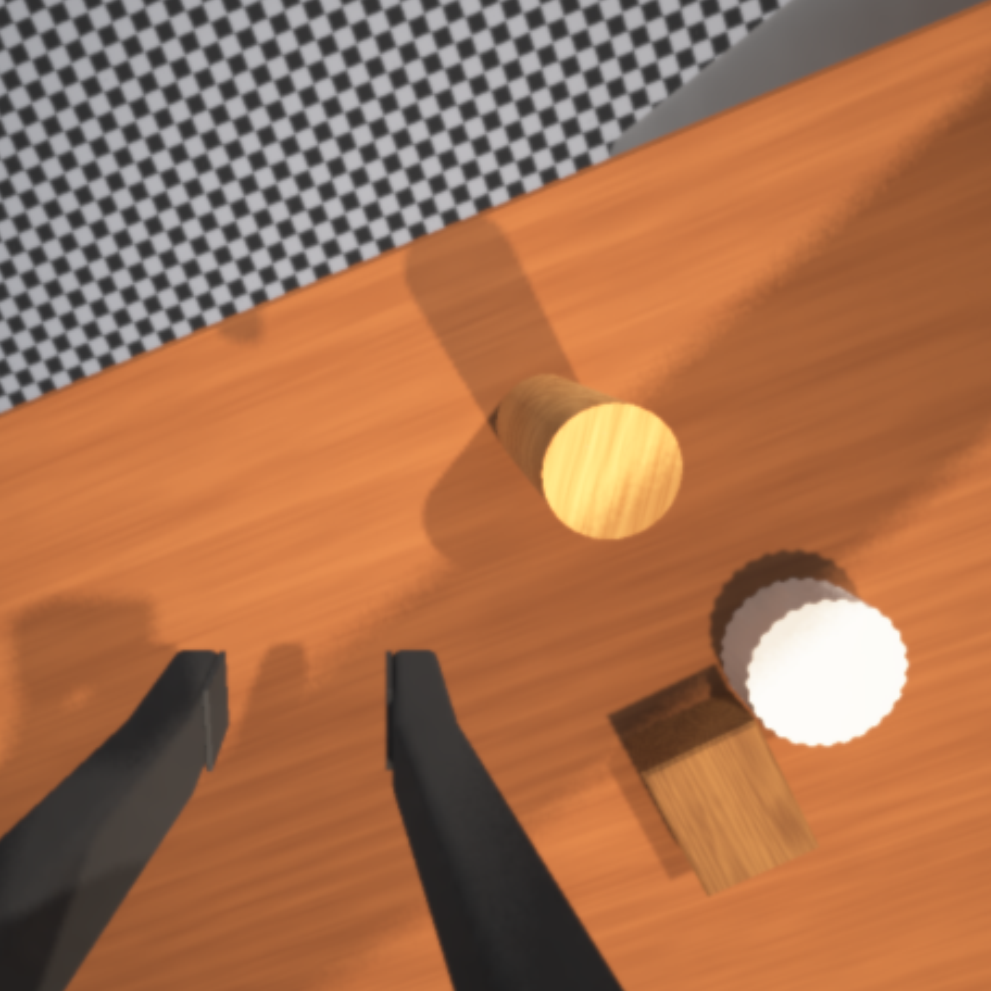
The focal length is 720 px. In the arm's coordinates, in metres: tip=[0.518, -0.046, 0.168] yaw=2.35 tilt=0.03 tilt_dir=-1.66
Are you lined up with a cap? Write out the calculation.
Cap: pixel (813, 661)
Where the gripper would land: (346, 522)
Gap right in the picture ≈ 0.169 m
Gap up in the picture ≈ -0.044 m
Picture right, in the arm's axes = (cos(yaw), sin(yaw)) = (cos(2.35), sin(2.35)) = (-0.703, 0.711)
Picture up, in the arm's axes = (-sin(yaw), cos(yaw)) = (-0.711, -0.703)
Move = gap right × picture right + gap up × picture up = 0.169 × (-0.703, 0.711) + (-0.044) × (-0.711, -0.703) = (-0.088, 0.151) m
New position = tip + move = (0.518, -0.046) + (-0.088, 0.151) = (0.430, 0.105) m
Length of the move = √((-0.088)² + 0.151²) = 0.175 m
Lined up (within 0.02 m)? 0.175 ≥ 0.02, so no
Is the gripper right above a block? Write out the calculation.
Block: pixel (722, 792)
Where the gripper would land: (346, 522)
Gap right in the picture ≈ 0.141 m
Gap up in the picture ≈ -0.095 m
Picture right, in the arm's axes = (cos(yaw), sin(yaw)) = (cos(2.35), sin(2.35)) = (-0.703, 0.711)
Picture up, in the arm's axes = (-sin(yaw), cos(yaw)) = (-0.711, -0.703)
Move = gap right × picture right + gap up × picture up = 0.141 × (-0.703, 0.711) + (-0.095) × (-0.711, -0.703) = (-0.032, 0.167) m
New position = tip + move = (0.518, -0.046) + (-0.032, 0.167) = (0.486, 0.121) m
Length of the move = √((-0.032)² + 0.167²) = 0.170 m
Lined up (within 0.02 m)? 0.170 ≥ 0.02, so no
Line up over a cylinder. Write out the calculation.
Cylinder: pixel (590, 455)
Where the gripper would land: (346, 522)
Gap right in the picture ≈ 0.068 m
Gap up in the picture ≈ 0.043 m
Picture right, in the arm's axes = (cos(yaw), sin(yaw)) = (cos(2.35), sin(2.35)) = (-0.703, 0.711)
Picture up, in the arm's axes = (-sin(yaw), cos(yaw)) = (-0.711, -0.703)
Move = gap right × picture right + gap up × picture up = 0.068 × (-0.703, 0.711) + 0.043 × (-0.711, -0.703) = (-0.078, 0.018) m
New position = tip + move = (0.518, -0.046) + (-0.078, 0.018) = (0.440, -0.028) m
Length of the move = √((-0.078)² + 0.018²) = 0.080 m
Already lined up (within 0.02 m)? 0.080 ≥ 0.02, so no
